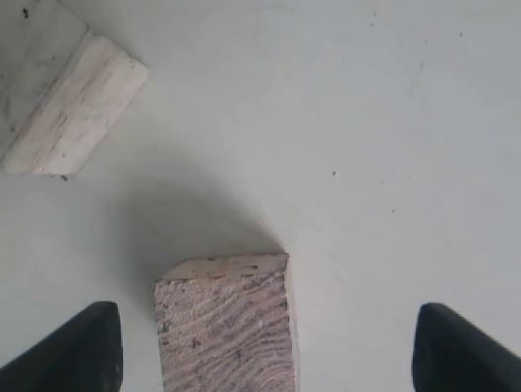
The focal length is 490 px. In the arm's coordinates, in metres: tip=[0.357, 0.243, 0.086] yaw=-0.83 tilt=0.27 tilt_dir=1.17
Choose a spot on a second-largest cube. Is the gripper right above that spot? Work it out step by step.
Second-largest cube: pixel (36, 87)
Going straight down, the gripper lands at: (286, 279)
Offset right in the image ≈ -0.087 m
Offset up in the image ≈ 0.065 m
Image right, in the arm's axes = (cos(yaw), sin(yaw)) = (cos(-0.83), sin(-0.83)) = (0.675, -0.738)
Image up, in the arm's axes = (-sin(yaw), cos(yaw)) = (0.738, 0.675)
Move = offset right × image right + offset up × image up = -0.087 × (0.675, -0.738) + 0.065 × (0.738, 0.675) = (-0.011, 0.108) m
New position = tip + move = (0.357, 0.243) + (-0.011, 0.108) = (0.346, 0.351) m
Length of the move = √((-0.011)² + 0.108²) = 0.109 m
Lined up (within 0.02 m)? 0.109 ≥ 0.02, so no
